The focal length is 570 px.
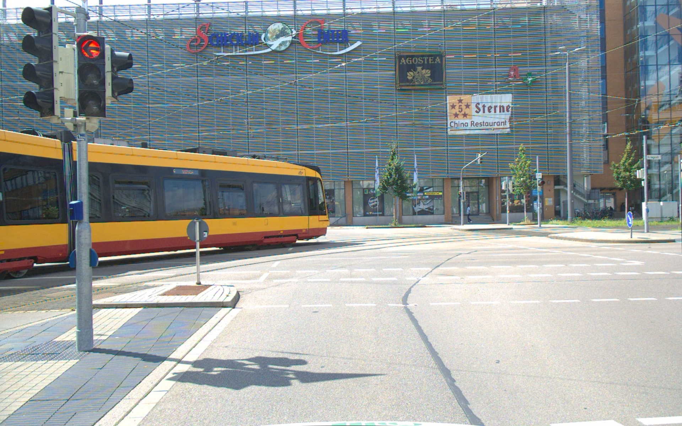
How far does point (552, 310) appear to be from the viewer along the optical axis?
8.63 m

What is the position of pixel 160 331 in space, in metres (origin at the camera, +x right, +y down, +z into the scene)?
(-2.26, 1.41, 6.94)

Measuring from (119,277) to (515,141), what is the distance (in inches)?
2136

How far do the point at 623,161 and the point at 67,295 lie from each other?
5414 centimetres

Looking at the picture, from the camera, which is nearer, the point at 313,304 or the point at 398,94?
the point at 313,304

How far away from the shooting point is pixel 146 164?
17378 mm

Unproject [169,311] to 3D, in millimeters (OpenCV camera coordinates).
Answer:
(-2590, 1426, 8392)

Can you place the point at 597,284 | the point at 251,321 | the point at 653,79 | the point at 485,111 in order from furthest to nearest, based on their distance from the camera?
the point at 653,79 → the point at 485,111 → the point at 597,284 → the point at 251,321

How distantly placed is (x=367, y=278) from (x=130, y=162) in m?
8.67

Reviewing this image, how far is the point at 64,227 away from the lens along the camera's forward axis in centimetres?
1466

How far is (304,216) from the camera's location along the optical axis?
77.8ft

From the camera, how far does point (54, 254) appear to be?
47.2ft

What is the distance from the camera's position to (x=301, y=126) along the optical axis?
61983 millimetres

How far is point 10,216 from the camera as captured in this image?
13061 millimetres

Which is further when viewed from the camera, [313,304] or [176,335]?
[313,304]

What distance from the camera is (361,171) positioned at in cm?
6185

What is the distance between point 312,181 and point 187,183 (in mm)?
5213

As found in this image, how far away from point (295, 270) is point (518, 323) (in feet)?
23.7

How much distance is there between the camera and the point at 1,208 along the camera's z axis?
1566 centimetres

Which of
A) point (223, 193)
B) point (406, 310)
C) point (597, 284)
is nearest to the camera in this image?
point (406, 310)

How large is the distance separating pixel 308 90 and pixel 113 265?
156 ft

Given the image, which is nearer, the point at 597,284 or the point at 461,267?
the point at 597,284

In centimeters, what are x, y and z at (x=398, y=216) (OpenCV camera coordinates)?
(537, 66, 6011)
